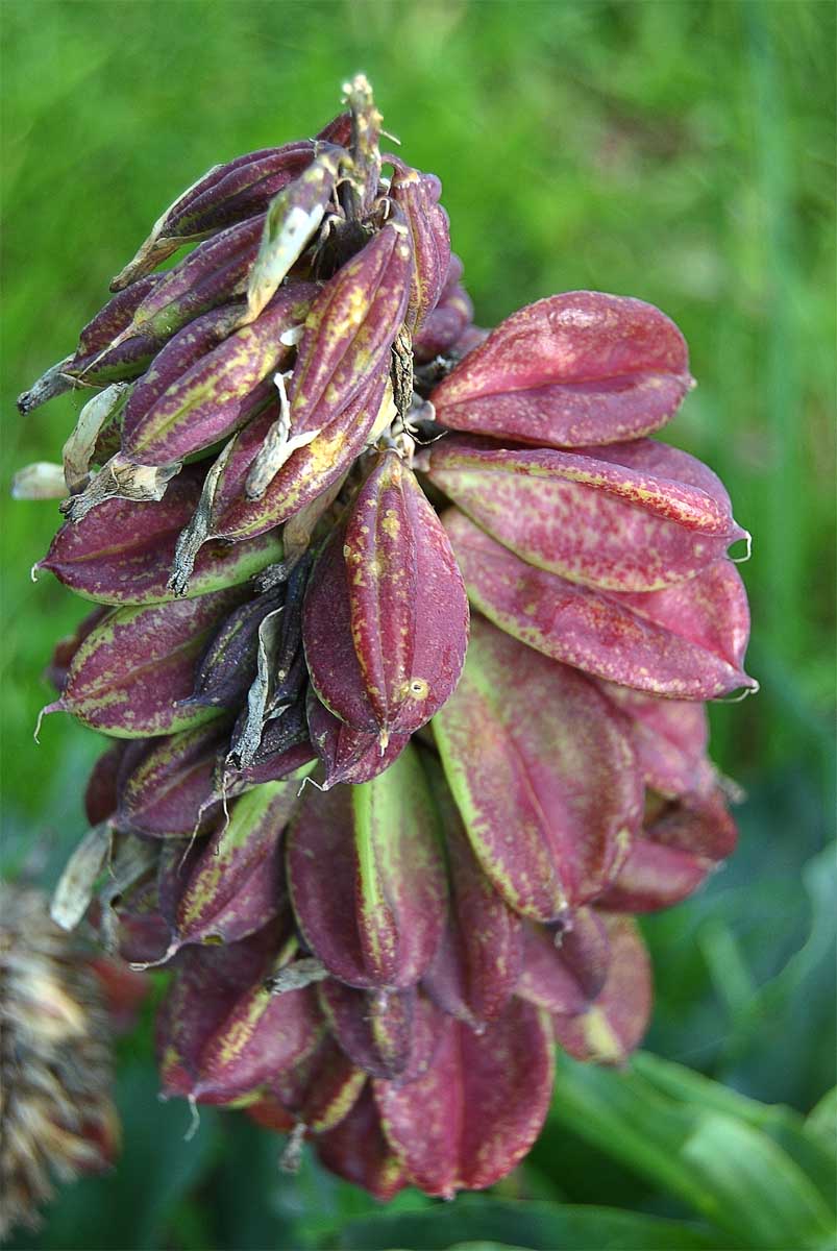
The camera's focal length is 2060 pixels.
Guess how far the purple seed pod at (387, 609) is from the lens.
(A) 13.9 inches
(B) 8.2 inches
(C) 4.8 inches
(D) 2.9 inches
=> B
For a two-finger grasp, how wide is the purple seed pod at (387, 609)?
(A) 1.1 inches
(B) 0.6 inches
=> B
I need the length of the purple seed pod at (387, 609).
(A) 2.3 inches
(B) 1.2 inches
=> B
